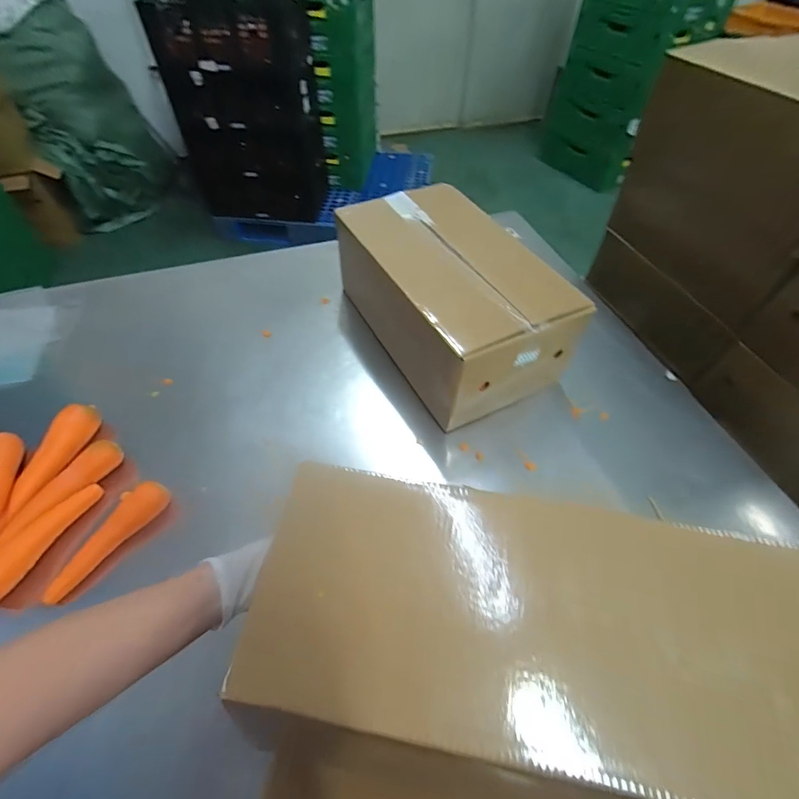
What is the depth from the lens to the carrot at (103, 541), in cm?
56.0
